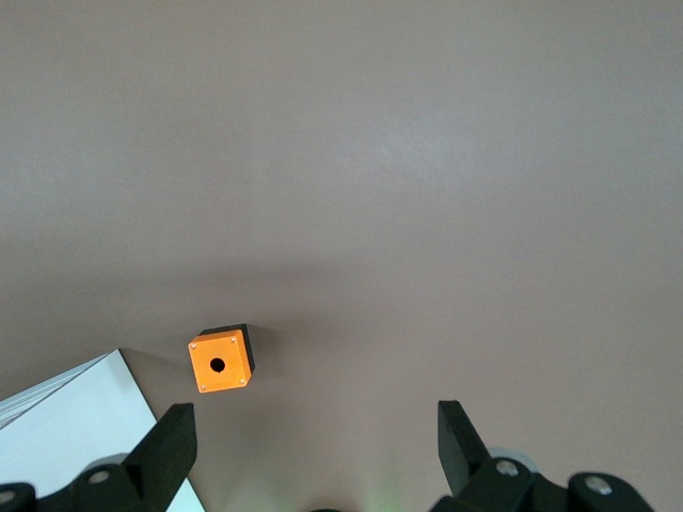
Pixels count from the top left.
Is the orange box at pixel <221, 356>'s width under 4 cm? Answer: nope
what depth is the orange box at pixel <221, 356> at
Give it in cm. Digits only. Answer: 59.5
